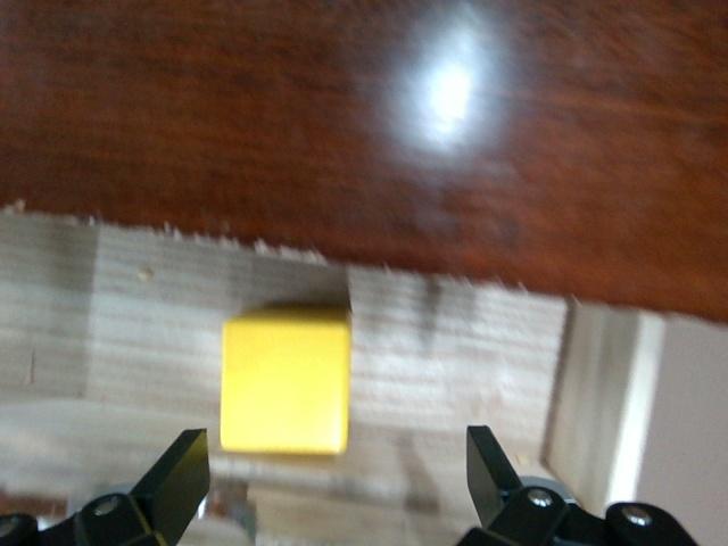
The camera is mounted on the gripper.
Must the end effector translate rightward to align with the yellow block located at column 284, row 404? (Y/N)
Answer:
N
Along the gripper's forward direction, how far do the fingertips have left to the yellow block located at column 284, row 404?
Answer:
0.007 m
